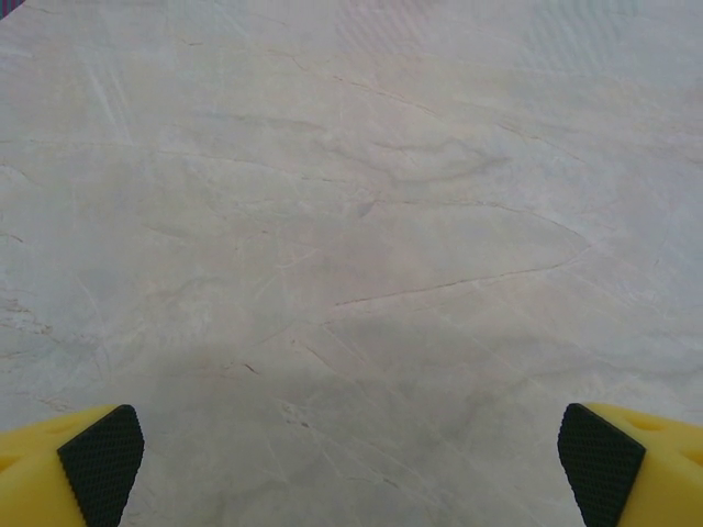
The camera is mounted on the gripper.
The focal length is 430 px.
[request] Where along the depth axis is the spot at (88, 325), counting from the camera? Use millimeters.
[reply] 159 mm
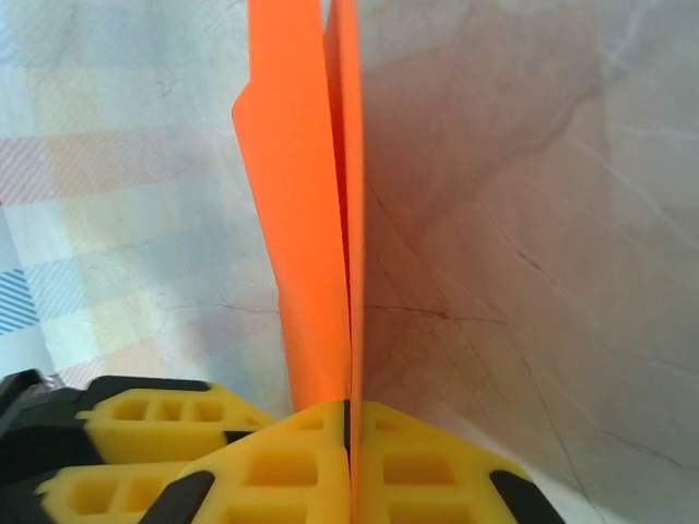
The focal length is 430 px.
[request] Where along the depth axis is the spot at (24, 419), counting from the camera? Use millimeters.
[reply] 125 mm
